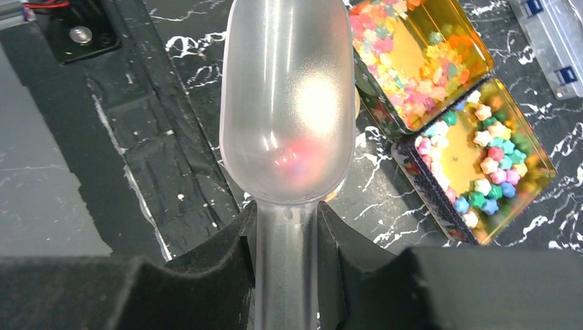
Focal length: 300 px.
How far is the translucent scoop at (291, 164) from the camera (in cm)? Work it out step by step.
True size ≈ 5.1 cm
Edge pixels: (225, 164), (348, 164)
Size in the image = 348 - 225 = 123 px
Distance = focal length * true size / size in the image = 300 * 5.1 / 123 = 12.4 cm
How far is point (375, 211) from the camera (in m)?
0.405
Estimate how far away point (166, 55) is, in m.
0.361
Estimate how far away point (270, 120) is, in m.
0.115
